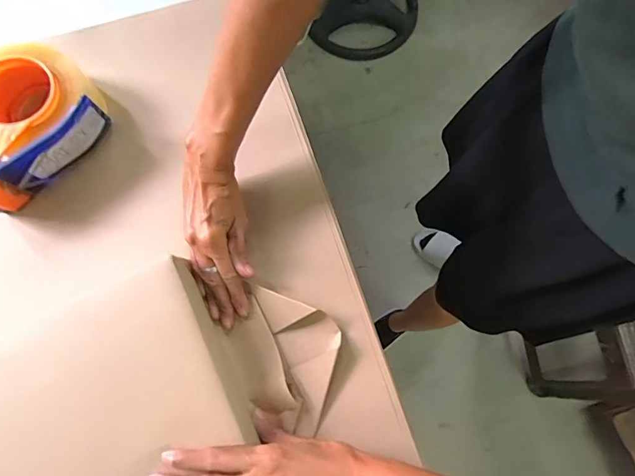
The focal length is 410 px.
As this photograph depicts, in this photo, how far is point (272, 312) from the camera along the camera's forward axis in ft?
1.373

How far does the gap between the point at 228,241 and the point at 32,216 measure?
225 millimetres

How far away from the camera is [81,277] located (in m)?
0.443

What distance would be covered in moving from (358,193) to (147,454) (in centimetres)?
109.1

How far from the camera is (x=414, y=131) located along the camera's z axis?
1.383 metres

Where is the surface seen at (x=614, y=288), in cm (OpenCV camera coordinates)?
(32.5, 5.5, 42.2)

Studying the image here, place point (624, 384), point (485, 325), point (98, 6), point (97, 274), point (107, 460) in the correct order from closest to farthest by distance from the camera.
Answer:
point (107, 460) → point (97, 274) → point (98, 6) → point (485, 325) → point (624, 384)

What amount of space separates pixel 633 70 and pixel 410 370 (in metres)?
1.100

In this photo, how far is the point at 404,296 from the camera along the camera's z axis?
1.250 m

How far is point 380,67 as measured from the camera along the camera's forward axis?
1.461 m

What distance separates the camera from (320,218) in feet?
1.457

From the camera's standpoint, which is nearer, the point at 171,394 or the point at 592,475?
the point at 171,394

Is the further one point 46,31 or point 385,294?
point 385,294

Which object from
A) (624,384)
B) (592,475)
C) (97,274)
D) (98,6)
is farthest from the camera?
(592,475)

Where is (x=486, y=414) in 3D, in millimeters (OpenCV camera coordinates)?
(499, 518, 1163)

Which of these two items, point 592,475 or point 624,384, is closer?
point 624,384

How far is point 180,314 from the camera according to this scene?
0.375 metres

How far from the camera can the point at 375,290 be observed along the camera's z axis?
49.50 inches

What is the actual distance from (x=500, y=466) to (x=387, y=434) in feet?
3.095

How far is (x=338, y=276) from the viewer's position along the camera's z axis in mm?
432

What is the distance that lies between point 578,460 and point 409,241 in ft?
2.514

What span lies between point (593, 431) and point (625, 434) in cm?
7.7

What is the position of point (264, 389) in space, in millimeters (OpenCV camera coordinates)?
(-51, 147, 400)
